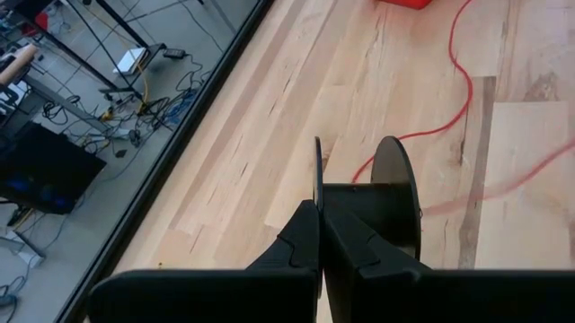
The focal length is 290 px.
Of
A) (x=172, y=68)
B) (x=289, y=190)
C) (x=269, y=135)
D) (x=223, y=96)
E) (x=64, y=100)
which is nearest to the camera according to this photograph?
(x=289, y=190)

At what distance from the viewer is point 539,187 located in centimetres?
19.6

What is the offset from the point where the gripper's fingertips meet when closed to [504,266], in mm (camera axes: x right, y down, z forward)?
(126, 46, 73)

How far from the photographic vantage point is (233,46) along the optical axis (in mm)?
480

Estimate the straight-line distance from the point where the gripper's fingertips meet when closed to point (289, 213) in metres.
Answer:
0.170

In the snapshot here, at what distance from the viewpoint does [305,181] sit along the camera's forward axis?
0.946 ft

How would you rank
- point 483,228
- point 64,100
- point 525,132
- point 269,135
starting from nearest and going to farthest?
point 483,228 < point 525,132 < point 269,135 < point 64,100

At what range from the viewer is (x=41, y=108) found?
6.497 feet

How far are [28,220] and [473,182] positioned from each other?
3.028 m

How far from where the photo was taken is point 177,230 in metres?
0.335

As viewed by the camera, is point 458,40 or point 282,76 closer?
point 458,40

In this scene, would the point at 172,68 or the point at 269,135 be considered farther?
the point at 172,68

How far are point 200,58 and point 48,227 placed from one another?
1668mm

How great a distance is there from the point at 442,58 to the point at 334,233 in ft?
0.940

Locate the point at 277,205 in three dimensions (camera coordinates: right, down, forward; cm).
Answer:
(-1.3, 4.1, 28.9)

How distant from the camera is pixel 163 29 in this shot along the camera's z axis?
311.9cm

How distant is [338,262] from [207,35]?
2785 millimetres

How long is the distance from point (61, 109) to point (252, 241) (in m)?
2.557

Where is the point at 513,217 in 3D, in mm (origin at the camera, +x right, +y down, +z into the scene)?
(151, 36, 194)

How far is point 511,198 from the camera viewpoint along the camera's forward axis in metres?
0.200

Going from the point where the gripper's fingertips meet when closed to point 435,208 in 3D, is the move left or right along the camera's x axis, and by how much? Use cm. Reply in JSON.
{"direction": "right", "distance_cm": 10.0}

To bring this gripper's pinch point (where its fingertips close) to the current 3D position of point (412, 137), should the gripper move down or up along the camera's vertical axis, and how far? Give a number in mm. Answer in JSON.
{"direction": "up", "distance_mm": 43}

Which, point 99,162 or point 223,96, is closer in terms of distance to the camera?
point 223,96

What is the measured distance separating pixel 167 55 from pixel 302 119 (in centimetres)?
259.0

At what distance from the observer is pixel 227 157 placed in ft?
1.192

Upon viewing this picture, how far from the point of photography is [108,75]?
2.633 metres

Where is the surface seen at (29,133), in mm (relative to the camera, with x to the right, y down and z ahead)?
(-1615, -193, 1784)
